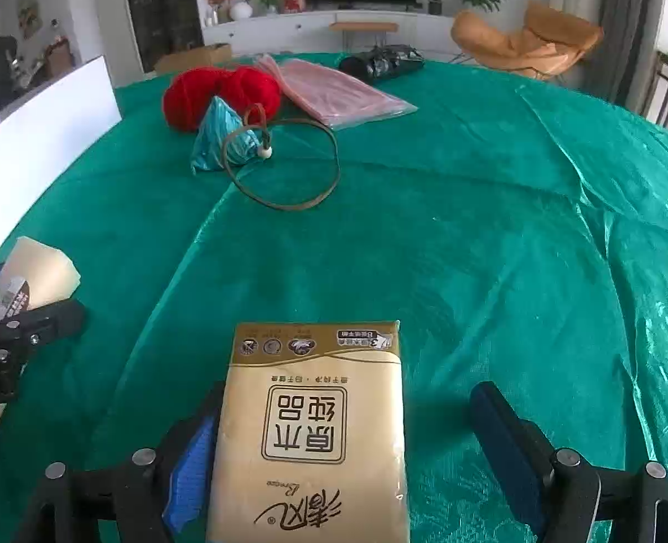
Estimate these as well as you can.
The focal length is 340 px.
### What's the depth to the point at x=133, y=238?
0.185 m

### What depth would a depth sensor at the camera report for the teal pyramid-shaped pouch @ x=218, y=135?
0.201 m

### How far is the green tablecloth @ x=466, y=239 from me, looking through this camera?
0.167 m

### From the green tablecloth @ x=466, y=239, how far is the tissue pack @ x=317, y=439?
0.126 m

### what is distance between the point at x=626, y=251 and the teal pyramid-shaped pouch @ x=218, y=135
0.271 m

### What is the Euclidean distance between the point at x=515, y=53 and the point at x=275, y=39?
1.897 m

